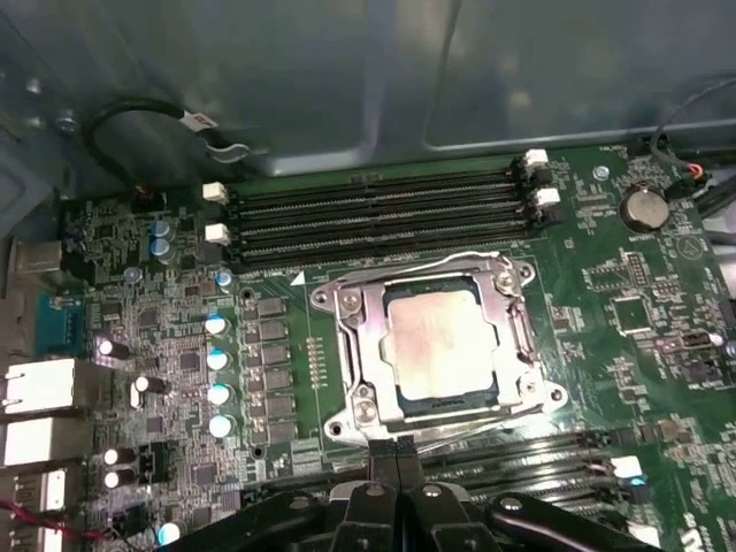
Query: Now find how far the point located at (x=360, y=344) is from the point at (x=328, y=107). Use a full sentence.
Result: The point located at (x=360, y=344) lies at a distance from the point at (x=328, y=107) of about 9.8 centimeters.
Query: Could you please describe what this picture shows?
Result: A black robotic gripper is positioned over a green computer motherboard with a processor in its socket, inside a metal case.
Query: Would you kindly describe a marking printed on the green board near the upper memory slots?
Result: There is a small solid white triangle printed on the board.
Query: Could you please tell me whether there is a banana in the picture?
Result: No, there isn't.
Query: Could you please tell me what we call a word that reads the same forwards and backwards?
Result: A palindrome.
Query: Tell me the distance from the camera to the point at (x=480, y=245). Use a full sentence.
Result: From the viewpoint of this photo, the point at (x=480, y=245) is 21.3 centimeters away.
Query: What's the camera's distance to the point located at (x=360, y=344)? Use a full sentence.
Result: The point located at (x=360, y=344) has a depth from the camera of 19.2 centimeters.
